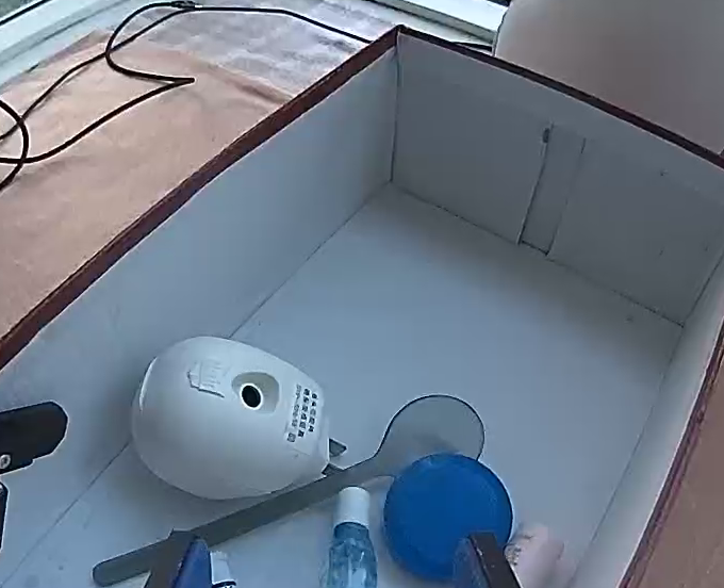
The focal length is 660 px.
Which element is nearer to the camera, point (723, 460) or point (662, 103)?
point (723, 460)

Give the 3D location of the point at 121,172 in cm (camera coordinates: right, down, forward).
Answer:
(-14.9, -8.0, 39.0)

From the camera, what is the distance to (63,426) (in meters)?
0.209

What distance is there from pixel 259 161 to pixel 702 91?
254 mm

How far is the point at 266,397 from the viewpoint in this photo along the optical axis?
0.230m

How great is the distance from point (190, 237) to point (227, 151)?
3.5 cm

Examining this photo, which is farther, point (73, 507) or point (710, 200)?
point (710, 200)

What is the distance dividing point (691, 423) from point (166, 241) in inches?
7.17

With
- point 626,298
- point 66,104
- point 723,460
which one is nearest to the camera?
point 723,460

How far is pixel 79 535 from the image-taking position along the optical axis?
9.31 inches

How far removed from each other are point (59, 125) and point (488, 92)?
30.5cm

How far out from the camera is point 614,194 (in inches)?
11.74

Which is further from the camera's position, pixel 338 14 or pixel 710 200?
pixel 338 14

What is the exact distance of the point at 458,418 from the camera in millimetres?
259

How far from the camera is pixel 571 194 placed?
0.314m

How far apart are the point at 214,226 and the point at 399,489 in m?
0.123

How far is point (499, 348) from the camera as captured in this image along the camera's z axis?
307 millimetres

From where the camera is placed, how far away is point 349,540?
0.741 ft

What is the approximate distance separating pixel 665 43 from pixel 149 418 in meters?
0.325

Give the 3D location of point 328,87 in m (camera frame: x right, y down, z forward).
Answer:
(-0.014, -0.090, 0.276)

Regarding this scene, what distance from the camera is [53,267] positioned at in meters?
0.335

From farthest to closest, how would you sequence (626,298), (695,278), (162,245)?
(626,298), (695,278), (162,245)

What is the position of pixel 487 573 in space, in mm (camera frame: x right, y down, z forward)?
(21, 44, 97)
